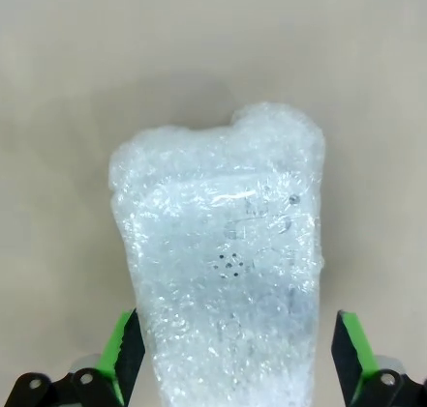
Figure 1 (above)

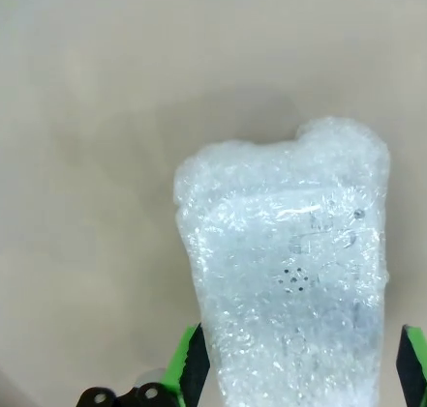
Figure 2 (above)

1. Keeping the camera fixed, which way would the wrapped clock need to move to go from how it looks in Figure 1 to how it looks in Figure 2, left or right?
right
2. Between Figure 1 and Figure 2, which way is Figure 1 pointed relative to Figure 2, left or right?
right
